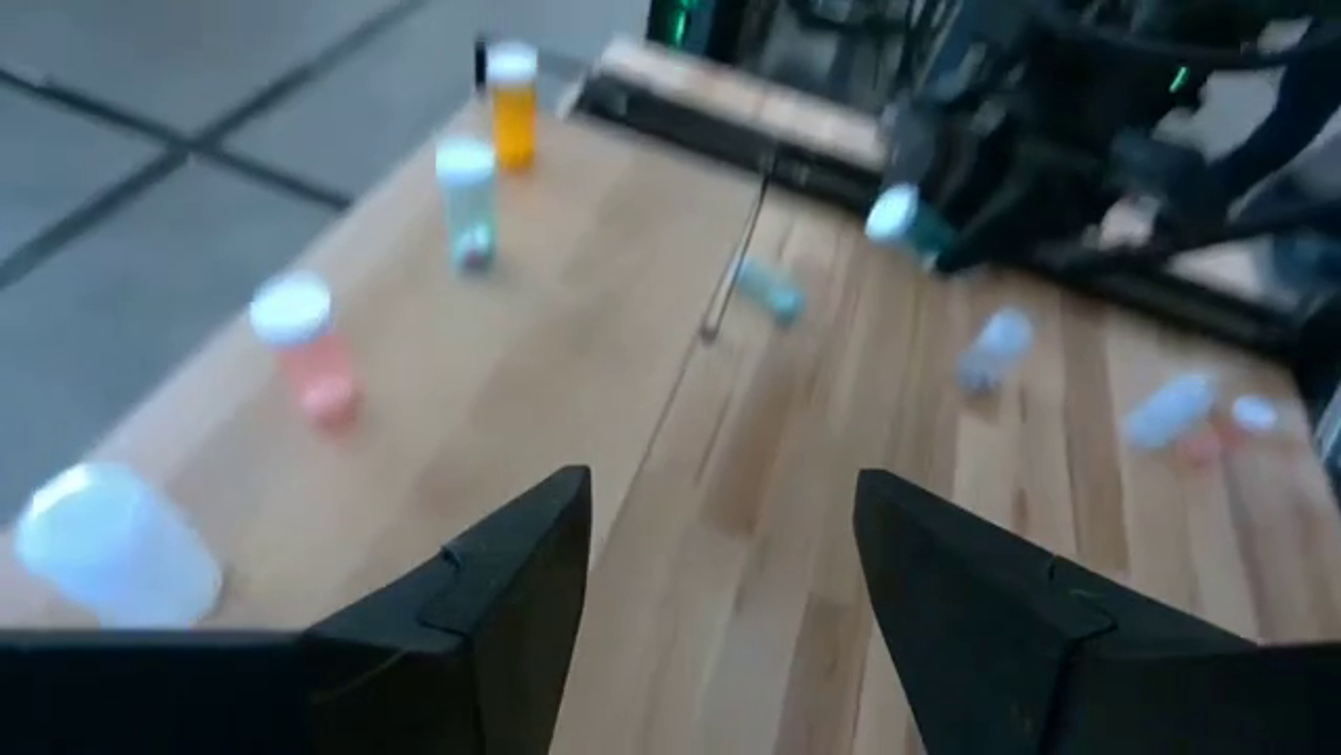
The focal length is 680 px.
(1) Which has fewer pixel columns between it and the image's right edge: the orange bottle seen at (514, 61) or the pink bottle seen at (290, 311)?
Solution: the orange bottle
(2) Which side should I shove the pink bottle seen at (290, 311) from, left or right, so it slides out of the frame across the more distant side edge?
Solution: left
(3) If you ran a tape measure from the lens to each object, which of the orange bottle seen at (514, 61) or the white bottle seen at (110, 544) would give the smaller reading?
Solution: the white bottle
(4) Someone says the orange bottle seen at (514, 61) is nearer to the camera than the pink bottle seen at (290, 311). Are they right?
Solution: no
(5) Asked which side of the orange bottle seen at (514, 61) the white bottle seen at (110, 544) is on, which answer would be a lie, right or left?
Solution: right
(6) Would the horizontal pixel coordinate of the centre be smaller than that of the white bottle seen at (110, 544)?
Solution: no
